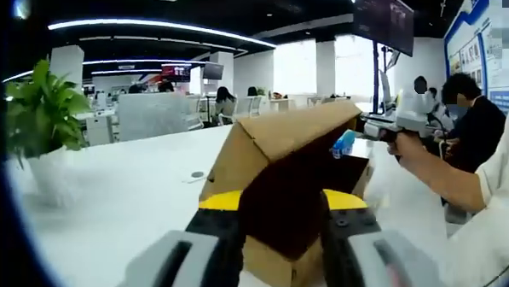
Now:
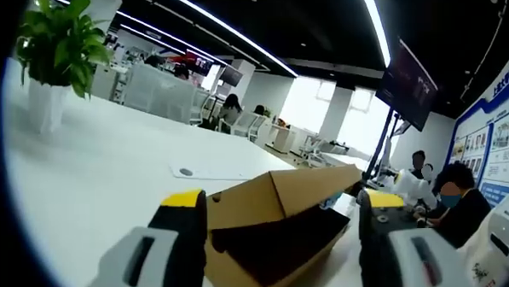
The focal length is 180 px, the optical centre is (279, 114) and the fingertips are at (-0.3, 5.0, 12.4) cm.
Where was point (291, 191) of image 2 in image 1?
[269, 134]
